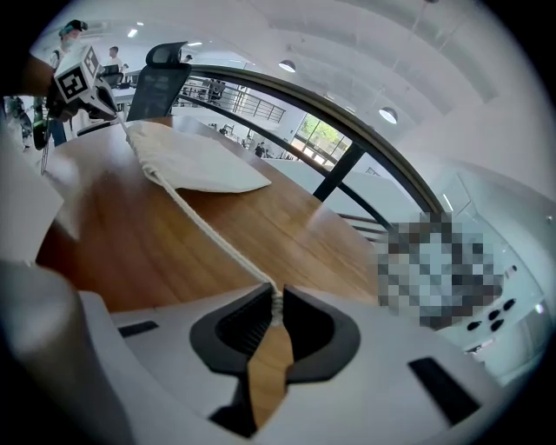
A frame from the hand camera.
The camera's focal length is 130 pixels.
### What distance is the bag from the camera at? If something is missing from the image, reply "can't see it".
The depth is 0.249 meters.

